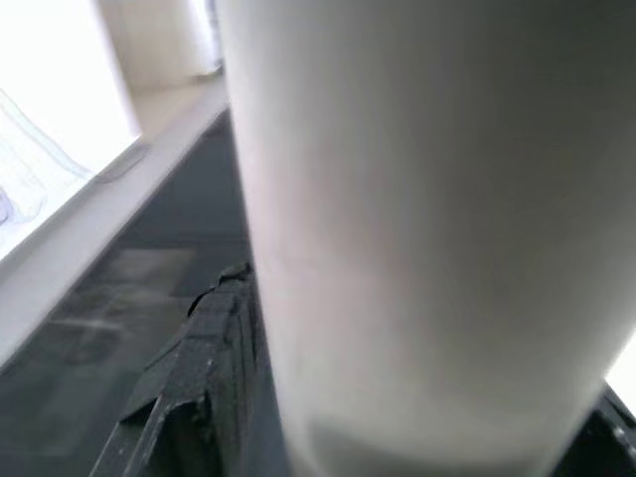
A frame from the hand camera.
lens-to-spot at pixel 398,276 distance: 2 inches
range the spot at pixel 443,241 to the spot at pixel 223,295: 2 inches
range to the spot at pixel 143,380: 3 inches
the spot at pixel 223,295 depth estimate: 3 inches
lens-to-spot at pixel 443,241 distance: 2 inches
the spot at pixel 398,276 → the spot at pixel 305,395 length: 1 inch
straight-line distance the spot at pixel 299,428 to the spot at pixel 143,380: 1 inch
